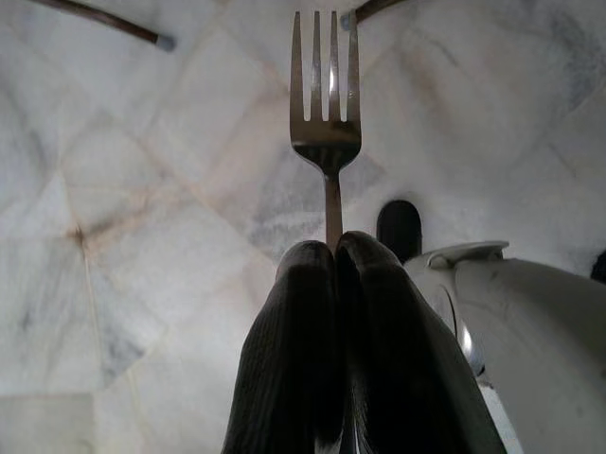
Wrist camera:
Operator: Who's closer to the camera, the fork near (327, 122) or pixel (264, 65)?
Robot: Should be the fork near (327, 122).
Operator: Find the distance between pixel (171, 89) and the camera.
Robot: Looks like 71.9 centimeters.
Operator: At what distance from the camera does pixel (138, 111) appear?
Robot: It's about 73.4 centimeters away.
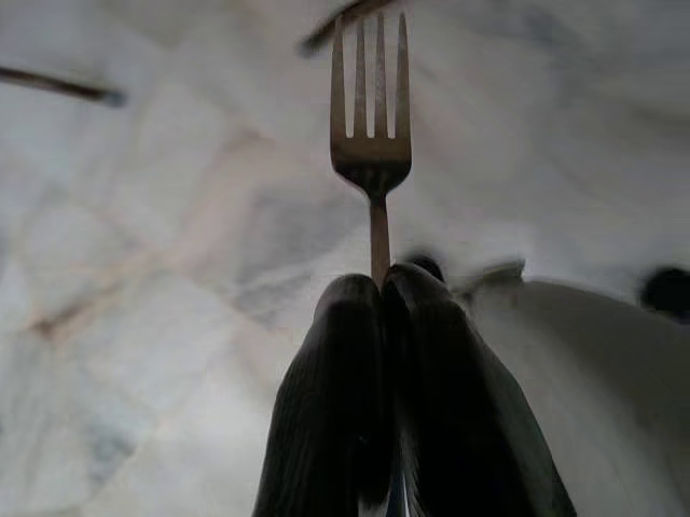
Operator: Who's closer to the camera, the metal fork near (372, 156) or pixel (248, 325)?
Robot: Should be the metal fork near (372, 156).
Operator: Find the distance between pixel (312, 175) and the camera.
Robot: Looks like 67.2 centimeters.
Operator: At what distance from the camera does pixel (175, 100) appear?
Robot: It's about 77.7 centimeters away.
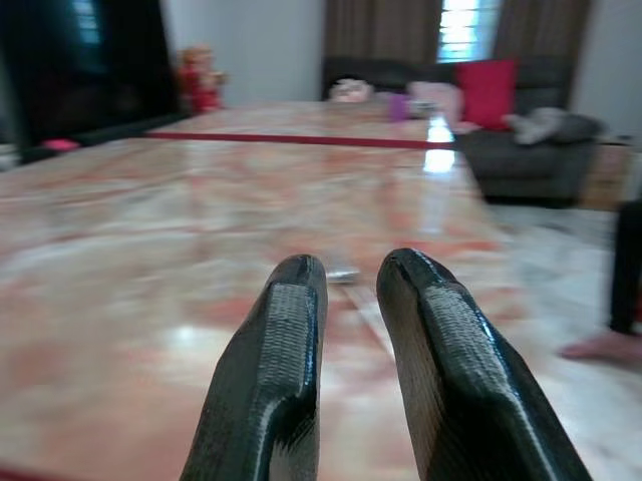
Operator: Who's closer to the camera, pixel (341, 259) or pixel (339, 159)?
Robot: Should be pixel (341, 259).
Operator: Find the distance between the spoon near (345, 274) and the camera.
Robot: Looks like 40.0 centimeters.
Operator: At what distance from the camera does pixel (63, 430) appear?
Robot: It's about 24.3 centimeters away.
